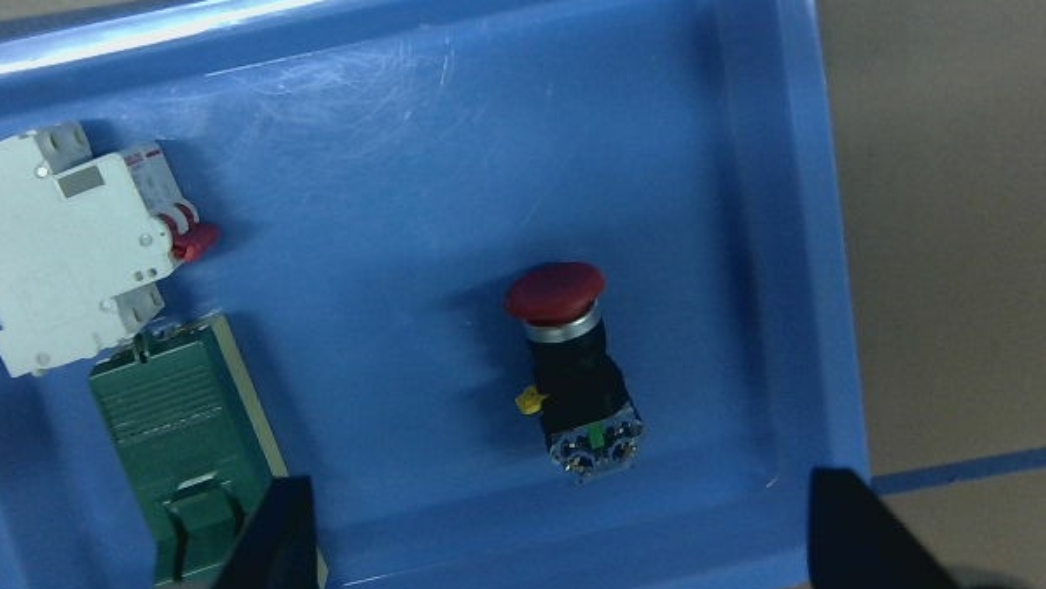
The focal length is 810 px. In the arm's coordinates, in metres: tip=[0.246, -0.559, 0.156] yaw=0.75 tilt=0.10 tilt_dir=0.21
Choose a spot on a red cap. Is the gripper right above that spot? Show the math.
Red cap: pixel (550, 296)
Spot straight below the gripper: (490, 278)
Gap right in the picture ≈ 0.020 m
Gap up in the picture ≈ 0.001 m
Picture right, in the arm's axes = (cos(yaw), sin(yaw)) = (cos(0.75), sin(0.75)) = (0.732, 0.682)
Picture up, in the arm's axes = (-sin(yaw), cos(yaw)) = (-0.682, 0.732)
Move = gap right × picture right + gap up × picture up = 0.020 × (0.732, 0.682) + 0.001 × (-0.682, 0.732) = (0.014, 0.014) m
Target = tip + move = (0.246, -0.559) + (0.014, 0.014) = (0.260, -0.545) m
Length of the move = √(0.014² + 0.014²) = 0.01980 m
Lined up (within 0.02 m)? 0.01980 < 0.02, so yes
